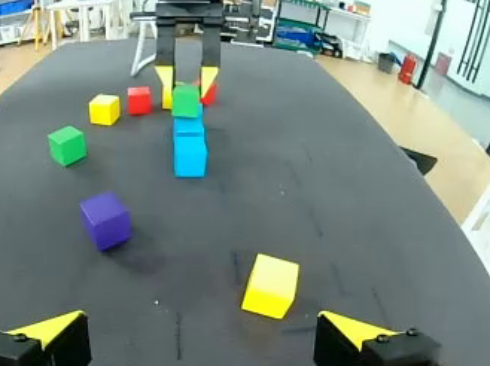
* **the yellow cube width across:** 3 centimetres
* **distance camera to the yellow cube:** 19 centimetres
